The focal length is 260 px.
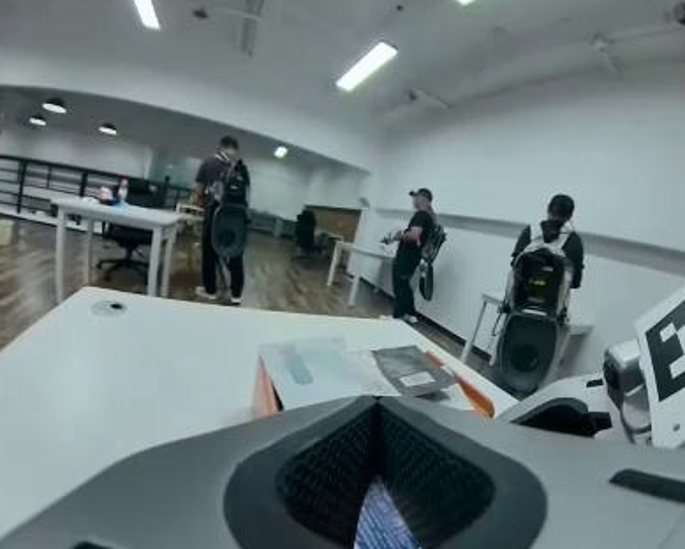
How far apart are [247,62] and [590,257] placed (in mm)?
4989

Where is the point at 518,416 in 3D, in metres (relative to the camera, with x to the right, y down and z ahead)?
(0.125, 0.105, 0.156)

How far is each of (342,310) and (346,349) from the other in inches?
113.45

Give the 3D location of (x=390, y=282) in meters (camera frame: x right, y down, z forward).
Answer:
(0.732, 0.124, 4.065)

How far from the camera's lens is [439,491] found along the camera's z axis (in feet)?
0.210

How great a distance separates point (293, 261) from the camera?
5173 millimetres

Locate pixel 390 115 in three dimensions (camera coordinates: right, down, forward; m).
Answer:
(0.769, -2.745, 4.103)

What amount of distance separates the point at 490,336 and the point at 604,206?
5.292 feet

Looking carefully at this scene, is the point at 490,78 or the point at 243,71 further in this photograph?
the point at 243,71

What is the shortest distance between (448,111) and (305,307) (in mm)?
3285

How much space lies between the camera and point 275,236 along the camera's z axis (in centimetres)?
558.9

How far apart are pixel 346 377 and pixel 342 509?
17.4cm

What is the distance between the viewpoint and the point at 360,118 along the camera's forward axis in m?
4.248

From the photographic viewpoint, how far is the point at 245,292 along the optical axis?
2924 mm

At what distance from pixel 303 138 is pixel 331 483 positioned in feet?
15.397

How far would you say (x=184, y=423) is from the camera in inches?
9.65

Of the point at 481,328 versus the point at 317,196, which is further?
the point at 317,196

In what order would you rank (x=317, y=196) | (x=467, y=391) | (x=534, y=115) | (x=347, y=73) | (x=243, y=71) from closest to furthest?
(x=467, y=391)
(x=534, y=115)
(x=347, y=73)
(x=243, y=71)
(x=317, y=196)

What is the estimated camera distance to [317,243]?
567.9 cm

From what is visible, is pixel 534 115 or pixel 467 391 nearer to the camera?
pixel 467 391

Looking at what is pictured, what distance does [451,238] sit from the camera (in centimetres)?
308.4

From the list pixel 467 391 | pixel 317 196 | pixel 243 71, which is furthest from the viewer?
pixel 317 196

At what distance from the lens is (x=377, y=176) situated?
472.3 cm
